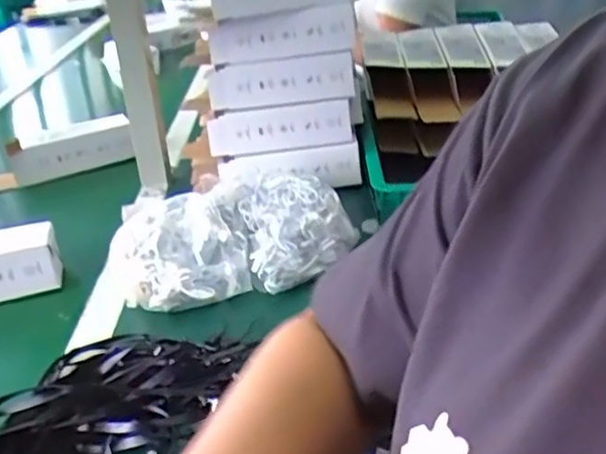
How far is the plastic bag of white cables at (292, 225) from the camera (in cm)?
72.2
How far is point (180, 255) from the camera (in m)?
0.699
